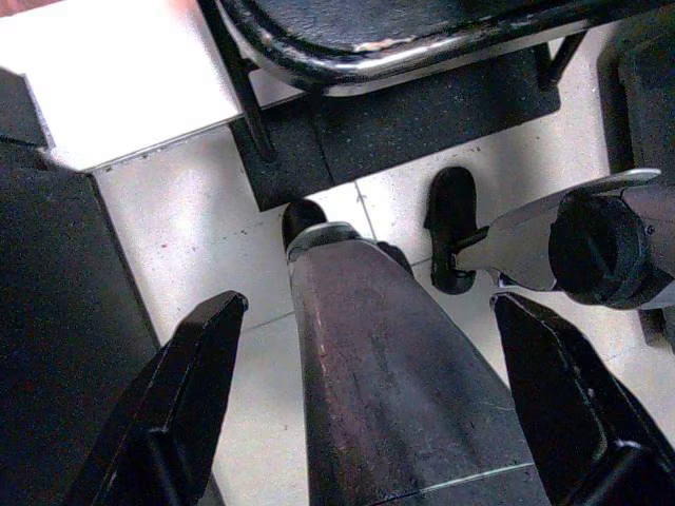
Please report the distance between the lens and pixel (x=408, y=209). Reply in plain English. The distance between the lens and pixel (x=408, y=209) is 634 mm.
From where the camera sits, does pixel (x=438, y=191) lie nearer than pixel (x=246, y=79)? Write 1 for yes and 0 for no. 0
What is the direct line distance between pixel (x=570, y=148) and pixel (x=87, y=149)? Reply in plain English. The distance of pixel (x=570, y=148) from pixel (x=87, y=149) is about 672 mm.
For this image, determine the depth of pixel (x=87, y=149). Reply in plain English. Pixel (x=87, y=149) has a depth from the camera of 535 mm.
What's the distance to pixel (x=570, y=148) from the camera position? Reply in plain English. Pixel (x=570, y=148) is at a depth of 648 mm.
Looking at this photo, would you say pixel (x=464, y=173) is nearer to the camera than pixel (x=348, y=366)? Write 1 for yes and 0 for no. 0
